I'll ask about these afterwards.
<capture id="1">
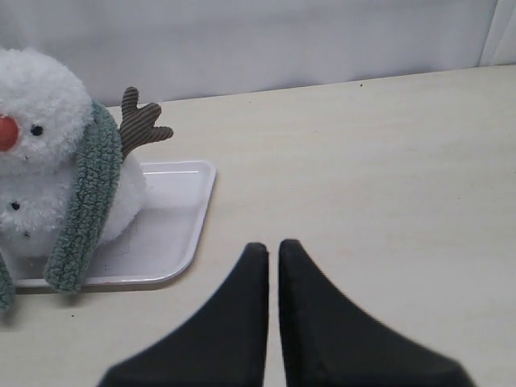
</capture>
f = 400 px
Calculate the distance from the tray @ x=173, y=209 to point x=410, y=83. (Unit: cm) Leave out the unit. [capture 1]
44.7

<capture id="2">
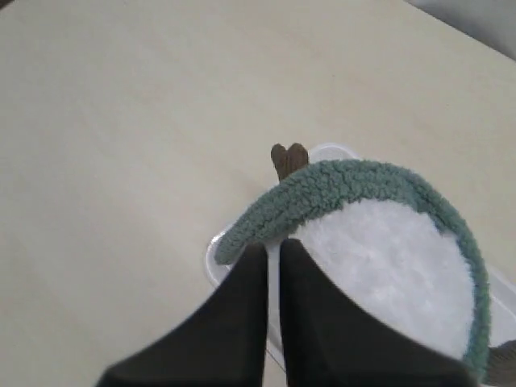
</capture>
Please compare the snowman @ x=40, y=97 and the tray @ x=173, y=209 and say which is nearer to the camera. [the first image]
snowman

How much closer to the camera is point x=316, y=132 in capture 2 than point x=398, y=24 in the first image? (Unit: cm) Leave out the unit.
19.6

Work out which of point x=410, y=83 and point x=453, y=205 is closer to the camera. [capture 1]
point x=453, y=205

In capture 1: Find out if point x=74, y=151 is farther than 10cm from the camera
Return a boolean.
true

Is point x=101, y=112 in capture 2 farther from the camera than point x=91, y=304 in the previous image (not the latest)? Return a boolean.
true

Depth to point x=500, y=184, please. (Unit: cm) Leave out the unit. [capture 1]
41.9

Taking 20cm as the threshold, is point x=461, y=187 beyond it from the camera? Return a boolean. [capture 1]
true

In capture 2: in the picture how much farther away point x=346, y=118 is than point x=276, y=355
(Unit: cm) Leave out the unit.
9.5

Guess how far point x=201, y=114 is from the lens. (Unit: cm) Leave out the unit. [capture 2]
46.4

